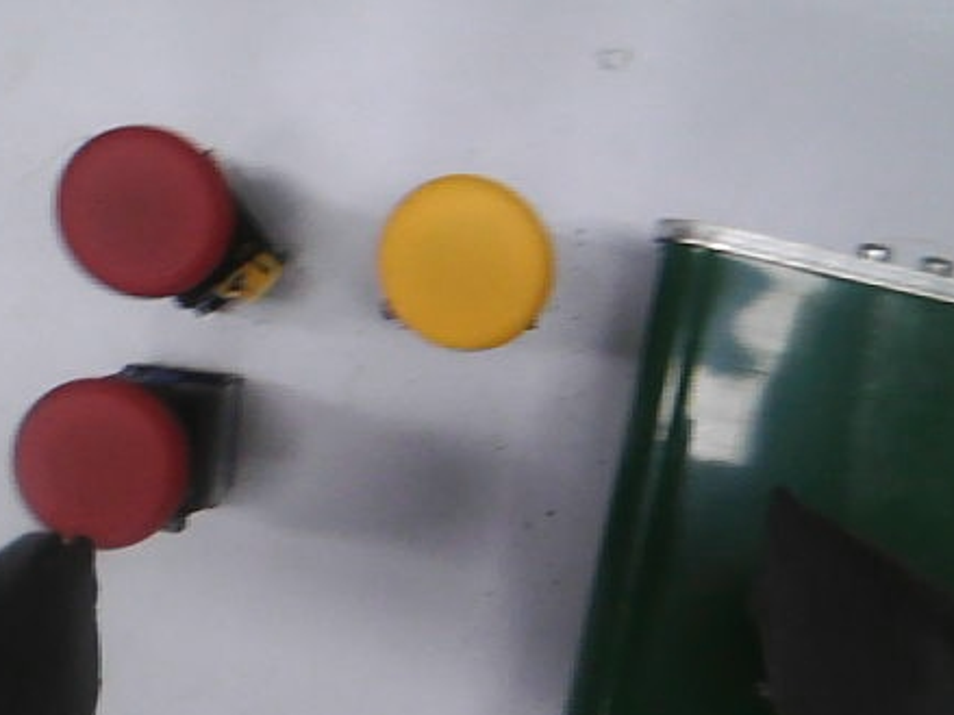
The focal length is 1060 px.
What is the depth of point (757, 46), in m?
0.299
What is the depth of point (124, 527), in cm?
23.3
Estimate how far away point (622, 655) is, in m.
0.235
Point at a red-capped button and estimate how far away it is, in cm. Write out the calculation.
Pixel: (101, 444)
Edge pixels: (14, 462), (190, 462)
Span in the image = 190 − 14 = 176 px
Actual span ≈ 3.8 cm
Depth = focal length × actual span / span in the image = 1060 × 3.8 / 176 = 22.9 cm
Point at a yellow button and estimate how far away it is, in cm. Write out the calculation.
Pixel: (468, 259)
Edge pixels: (387, 223), (545, 301)
Span in the image = √((545 − 387)² + (301 − 223)²) = 176 px
Actual span ≈ 3.8 cm
Depth = focal length × actual span / span in the image = 1060 × 3.8 / 176 = 22.9 cm
